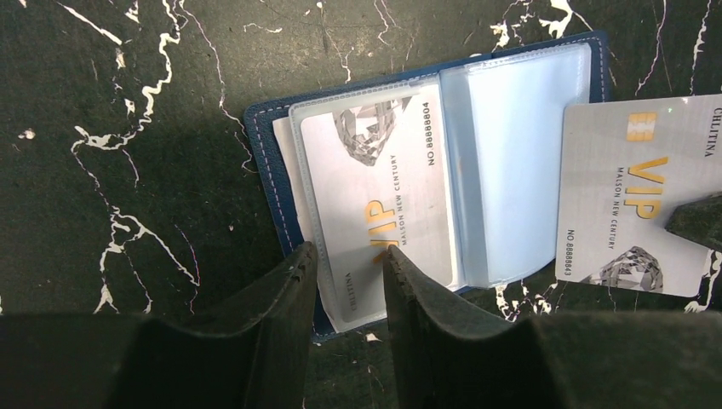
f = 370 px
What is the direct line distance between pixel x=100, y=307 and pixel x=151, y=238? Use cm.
~3.3 cm
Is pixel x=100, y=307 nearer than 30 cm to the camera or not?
yes
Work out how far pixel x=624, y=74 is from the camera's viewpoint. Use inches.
~6.8 in
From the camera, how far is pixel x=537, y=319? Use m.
~0.033 m
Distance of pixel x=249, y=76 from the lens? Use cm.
~13.1 cm
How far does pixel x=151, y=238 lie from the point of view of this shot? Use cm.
~13.6 cm
